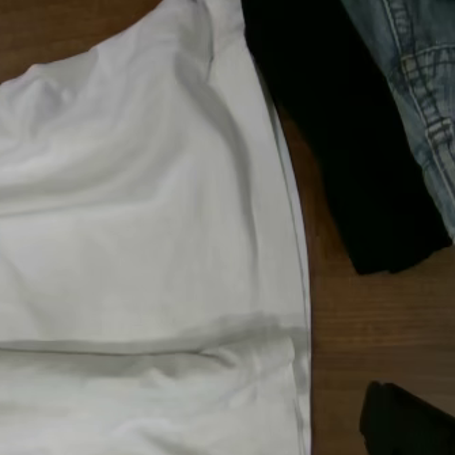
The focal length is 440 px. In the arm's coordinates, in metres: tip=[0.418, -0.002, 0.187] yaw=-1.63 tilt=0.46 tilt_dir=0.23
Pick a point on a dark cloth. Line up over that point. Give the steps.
Dark cloth: pixel (318, 69)
Going straight down, the gripper lands at: (214, 298)
Error right in the image ≈ 0.060 m
Error up in the image ≈ 0.134 m
Image right, in the arm's axes = (cos(yaw), sin(yaw)) = (cos(-1.63), sin(-1.63)) = (-0.059, -0.998)
Image up, in the arm's axes = (-sin(yaw), cos(yaw)) = (0.998, -0.059)
Move = error right * image right + error up * image up = 0.060 * (-0.059, -0.998) + 0.134 * (0.998, -0.059) = (0.130, -0.068) m
Target = tip + move = (0.418, -0.002) + (0.130, -0.068) = (0.548, -0.070) m
Distance to move = sqrt(0.130^2 + (-0.068)^2) = 0.147 m
Lined up before the move (within 0.02 m)? 0.147 >= 0.02, so no
